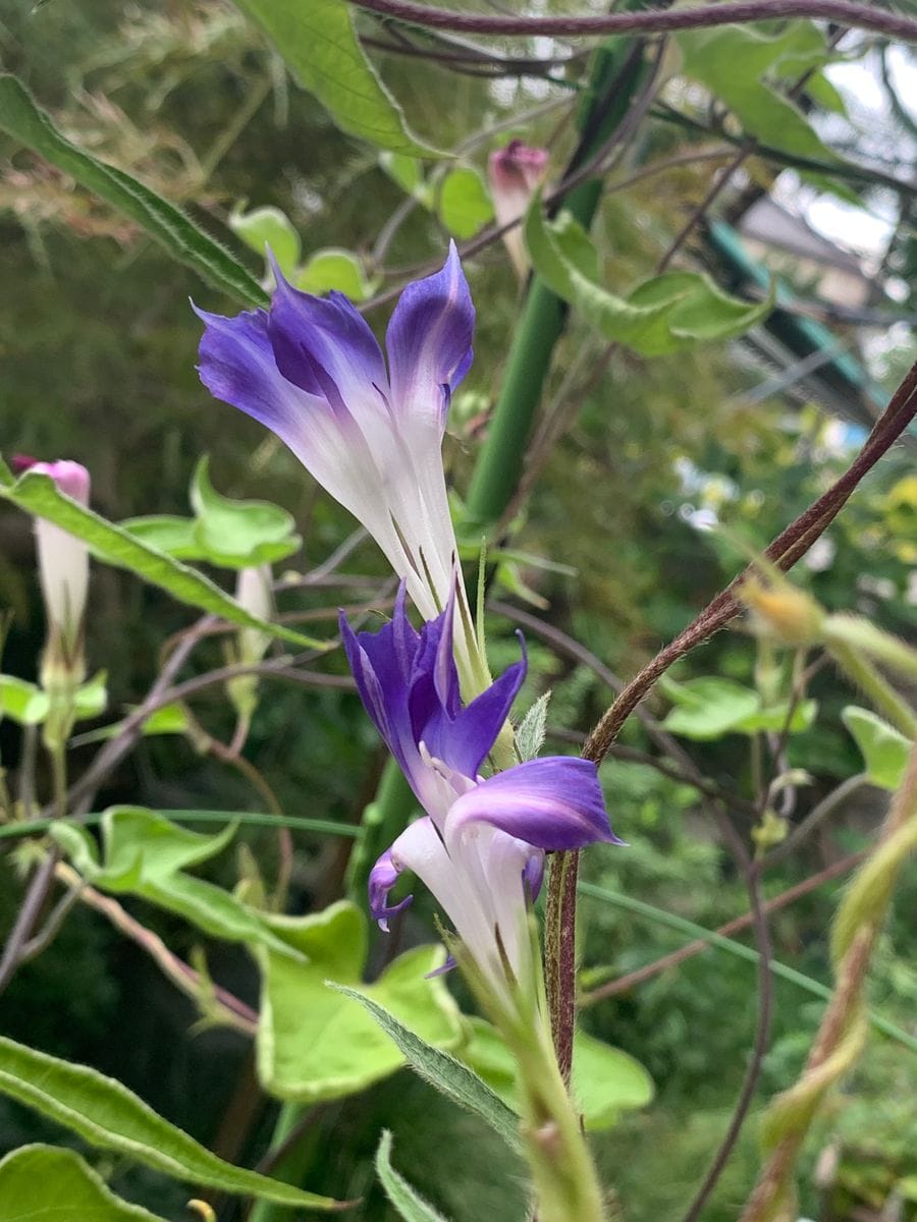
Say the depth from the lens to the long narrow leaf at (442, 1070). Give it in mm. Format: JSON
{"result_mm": 166}
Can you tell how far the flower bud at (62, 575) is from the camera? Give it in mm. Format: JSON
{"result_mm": 310}
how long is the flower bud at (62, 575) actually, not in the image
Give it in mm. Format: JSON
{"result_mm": 54}
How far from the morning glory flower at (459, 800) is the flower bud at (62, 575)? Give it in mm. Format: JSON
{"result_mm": 180}
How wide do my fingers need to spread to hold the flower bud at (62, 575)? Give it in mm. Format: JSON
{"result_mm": 11}
